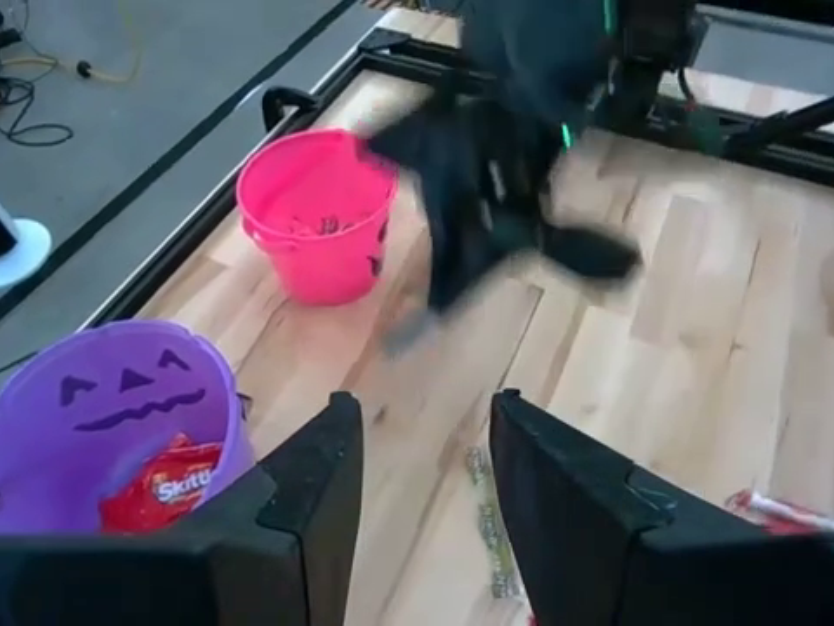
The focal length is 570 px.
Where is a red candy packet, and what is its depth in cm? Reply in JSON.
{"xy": [157, 498], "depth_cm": 43.1}
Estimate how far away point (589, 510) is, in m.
0.066
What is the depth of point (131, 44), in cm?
258.6
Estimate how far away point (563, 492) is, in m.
0.073
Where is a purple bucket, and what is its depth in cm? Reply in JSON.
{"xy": [131, 383], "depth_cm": 44.2}
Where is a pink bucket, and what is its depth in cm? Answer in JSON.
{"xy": [315, 192], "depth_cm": 59.1}
